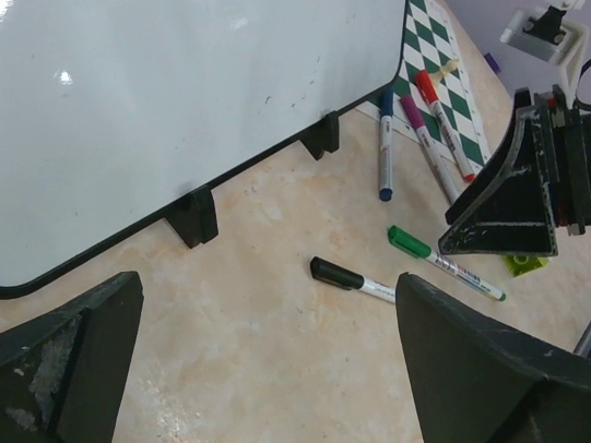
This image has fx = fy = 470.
Prompt: How far would my fingertips travel in a straight line to get to the board at (81, 86)?
[1] 173 millimeters
[2] 79 millimeters
[3] 53 millimeters
[4] 117 millimeters
Response: [4]

Prompt: On which side, left or right, of the fingers is the teal-green marker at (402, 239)?
[1] left
[2] right
Response: [2]

Prompt: The teal-green marker — how far ahead of the fingertips along the approach axis?
[1] 89 millimeters
[2] 49 millimeters
[3] 27 millimeters
[4] 161 millimeters
Response: [4]

